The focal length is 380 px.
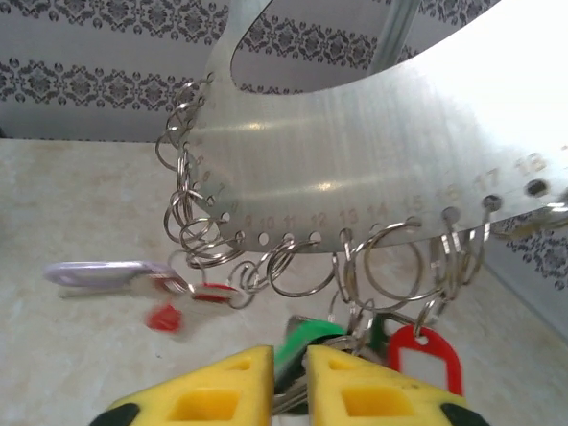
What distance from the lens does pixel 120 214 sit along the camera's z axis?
0.52m

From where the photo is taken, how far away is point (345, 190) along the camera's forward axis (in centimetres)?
10.9

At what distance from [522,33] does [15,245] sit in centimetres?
50.3

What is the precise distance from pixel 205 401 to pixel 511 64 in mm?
101

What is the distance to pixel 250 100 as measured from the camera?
0.13 m

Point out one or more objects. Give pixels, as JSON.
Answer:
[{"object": "green-tagged key", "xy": [297, 341]}]

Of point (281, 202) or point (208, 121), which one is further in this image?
point (208, 121)

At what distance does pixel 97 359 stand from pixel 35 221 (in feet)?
0.72

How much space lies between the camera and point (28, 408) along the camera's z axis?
0.986 ft

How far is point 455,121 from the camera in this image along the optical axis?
0.308 ft

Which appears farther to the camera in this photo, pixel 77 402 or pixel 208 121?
pixel 77 402

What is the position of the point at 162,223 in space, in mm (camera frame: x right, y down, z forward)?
(-167, 14, 522)

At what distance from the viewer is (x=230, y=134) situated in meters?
0.13

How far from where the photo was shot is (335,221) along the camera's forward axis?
0.11 meters

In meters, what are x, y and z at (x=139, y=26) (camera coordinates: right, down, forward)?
(-0.239, -0.309, 0.630)

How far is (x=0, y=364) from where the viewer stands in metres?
0.32

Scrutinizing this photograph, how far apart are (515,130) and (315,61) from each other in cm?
77.0

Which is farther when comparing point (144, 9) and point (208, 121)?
point (144, 9)
